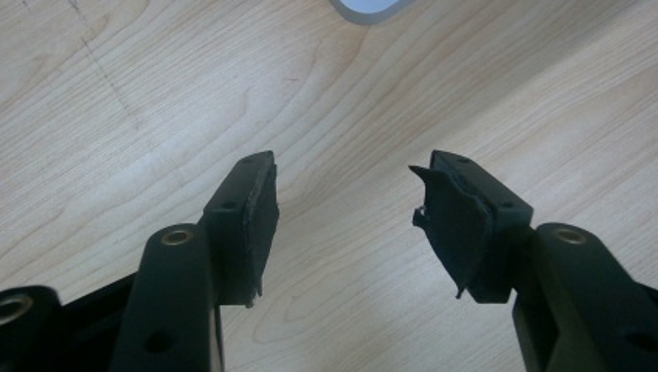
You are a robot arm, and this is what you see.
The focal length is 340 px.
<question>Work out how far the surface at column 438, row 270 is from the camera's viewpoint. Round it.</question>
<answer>around 20 cm</answer>
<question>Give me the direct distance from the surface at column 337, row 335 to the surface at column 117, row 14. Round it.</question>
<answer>around 25 cm</answer>
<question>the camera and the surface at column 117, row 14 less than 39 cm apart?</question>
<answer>yes</answer>
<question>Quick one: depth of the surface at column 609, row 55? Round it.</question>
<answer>around 21 cm</answer>
